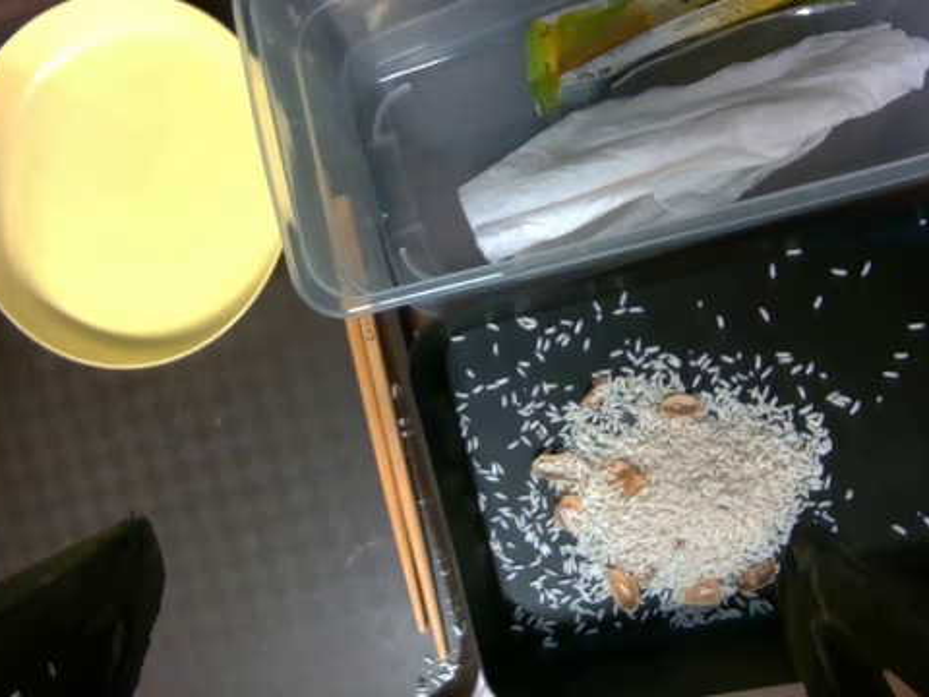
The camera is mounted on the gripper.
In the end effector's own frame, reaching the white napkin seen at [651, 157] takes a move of 7.9 cm right, 3.3 cm up and 20.5 cm forward.
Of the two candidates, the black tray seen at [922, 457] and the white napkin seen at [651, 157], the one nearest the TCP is the white napkin.
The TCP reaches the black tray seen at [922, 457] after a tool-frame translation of 20.9 cm right, 9.3 cm down and 16.7 cm forward.
